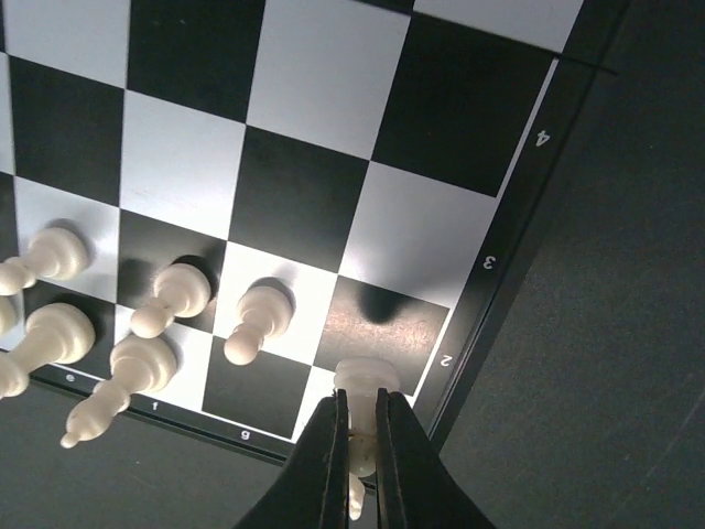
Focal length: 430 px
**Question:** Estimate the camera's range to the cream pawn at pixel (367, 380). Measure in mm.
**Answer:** Roughly 98 millimetres.

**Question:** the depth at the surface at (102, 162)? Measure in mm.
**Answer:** The camera is 113 millimetres from the surface at (102, 162).

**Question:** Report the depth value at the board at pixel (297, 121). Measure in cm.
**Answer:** It's roughly 10.2 centimetres from the lens.

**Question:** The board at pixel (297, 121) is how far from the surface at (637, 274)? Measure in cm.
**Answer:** I get 10.2 centimetres.

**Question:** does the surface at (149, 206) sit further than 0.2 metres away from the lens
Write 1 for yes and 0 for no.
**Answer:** 0

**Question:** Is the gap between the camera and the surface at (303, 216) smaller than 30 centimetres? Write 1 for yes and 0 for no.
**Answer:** 1

